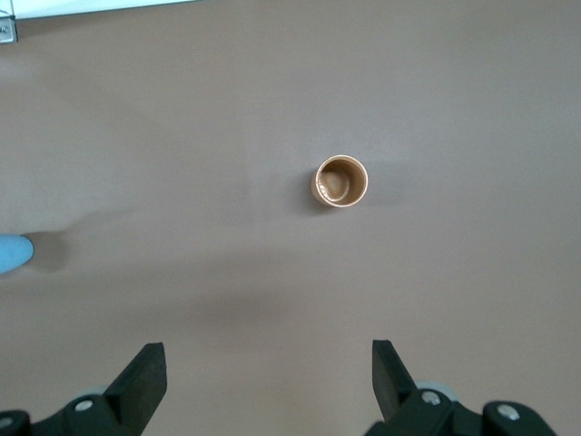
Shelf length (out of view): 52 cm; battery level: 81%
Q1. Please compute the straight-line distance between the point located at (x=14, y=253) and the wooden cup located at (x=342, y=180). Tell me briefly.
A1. ~603 mm

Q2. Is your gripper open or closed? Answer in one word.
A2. Open

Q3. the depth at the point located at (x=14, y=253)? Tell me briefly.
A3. Roughly 617 mm from the viewpoint.

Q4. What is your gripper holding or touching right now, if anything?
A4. Nothing.

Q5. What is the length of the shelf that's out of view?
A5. 52 cm

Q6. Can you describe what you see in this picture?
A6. A small brown cup sits on a plain greyish-beige surface, with two black gripper fingers at the bottom edge, a rounded blue object partly in view on the left and a pale object with a metallic piece in the top left corner.

